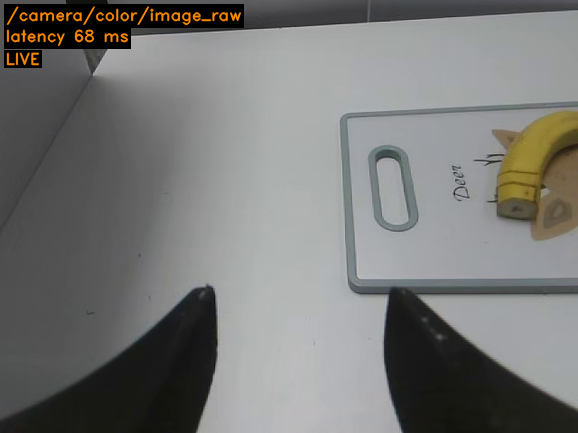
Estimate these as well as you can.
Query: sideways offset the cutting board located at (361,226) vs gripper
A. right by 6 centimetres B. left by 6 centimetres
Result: A. right by 6 centimetres
